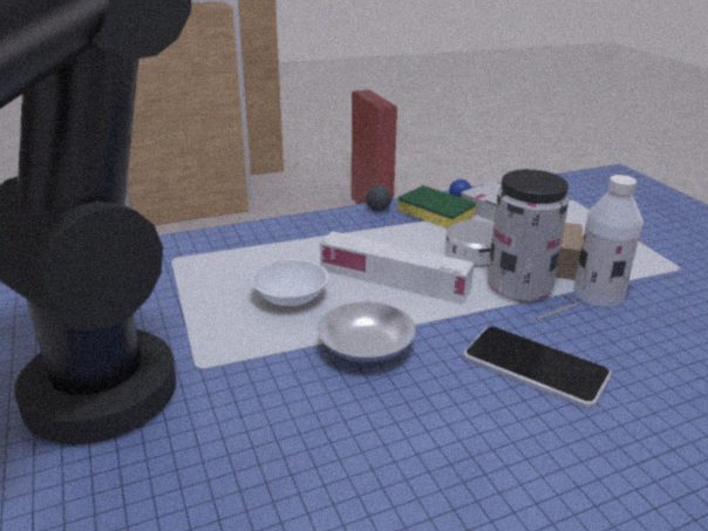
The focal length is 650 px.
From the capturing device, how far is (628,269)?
785 millimetres

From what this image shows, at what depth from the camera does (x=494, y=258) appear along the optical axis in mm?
813

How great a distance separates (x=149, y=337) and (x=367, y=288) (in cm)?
27.8

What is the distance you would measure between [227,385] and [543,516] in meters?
0.33

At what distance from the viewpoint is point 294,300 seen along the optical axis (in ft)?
2.54

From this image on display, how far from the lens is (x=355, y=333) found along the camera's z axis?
746 millimetres

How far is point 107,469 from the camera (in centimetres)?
57.9

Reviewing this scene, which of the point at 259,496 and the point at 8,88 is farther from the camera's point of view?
the point at 259,496

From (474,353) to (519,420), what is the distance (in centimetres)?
10.2

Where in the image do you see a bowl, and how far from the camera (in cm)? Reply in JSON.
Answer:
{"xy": [366, 331], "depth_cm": 75.0}

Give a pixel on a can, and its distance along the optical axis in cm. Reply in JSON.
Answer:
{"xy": [470, 242], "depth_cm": 88.1}

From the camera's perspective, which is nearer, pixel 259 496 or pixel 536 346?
pixel 259 496

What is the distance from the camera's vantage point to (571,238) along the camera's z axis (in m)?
0.87

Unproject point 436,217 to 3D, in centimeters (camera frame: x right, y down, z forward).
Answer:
(12.9, -7.5, 100.1)

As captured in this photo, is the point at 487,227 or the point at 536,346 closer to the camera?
the point at 536,346

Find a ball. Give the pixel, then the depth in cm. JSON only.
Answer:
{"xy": [379, 198], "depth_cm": 102.7}

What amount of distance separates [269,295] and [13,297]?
321 millimetres

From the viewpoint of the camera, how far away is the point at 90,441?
60.0 cm

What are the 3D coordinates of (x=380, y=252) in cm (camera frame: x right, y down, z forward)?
(3.4, -1.7, 83.6)

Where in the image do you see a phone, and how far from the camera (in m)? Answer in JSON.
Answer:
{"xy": [539, 366], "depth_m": 0.688}

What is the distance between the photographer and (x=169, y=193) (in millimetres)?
2533
